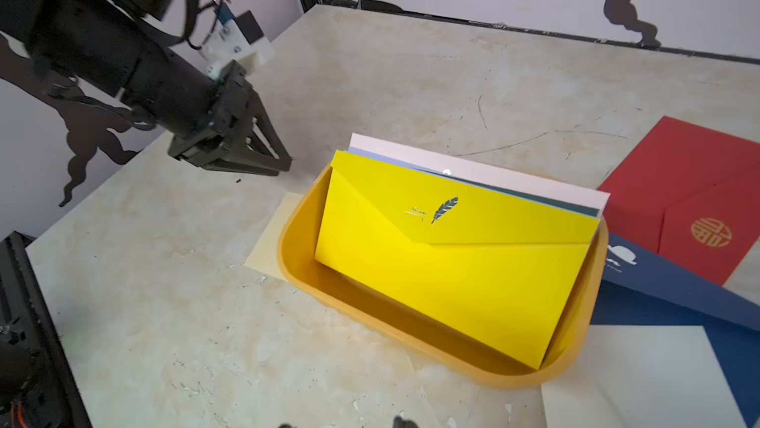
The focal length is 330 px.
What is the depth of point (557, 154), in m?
0.36
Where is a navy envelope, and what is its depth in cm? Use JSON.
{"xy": [651, 294], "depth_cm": 25.5}
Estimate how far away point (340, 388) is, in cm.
29.5
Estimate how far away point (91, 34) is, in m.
0.23
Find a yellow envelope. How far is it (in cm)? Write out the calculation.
Location: (476, 255)
Edges: (327, 194), (569, 295)
Size in pixels = √((569 − 327)² + (295 − 194)²) = 262 px
Physical size ≈ 21.7 cm
Depth = focal length × physical size ÷ size in pixels = 330 × 21.7 ÷ 262 = 27.3 cm
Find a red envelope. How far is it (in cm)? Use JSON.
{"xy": [700, 186], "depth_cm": 30.0}
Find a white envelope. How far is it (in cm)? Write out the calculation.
Location: (493, 176)
Edges: (351, 139), (605, 206)
Size in pixels = √((605 − 351)² + (206 − 139)²) = 263 px
Physical size ≈ 21.9 cm
Depth = focal length × physical size ÷ size in pixels = 330 × 21.9 ÷ 263 = 27.5 cm
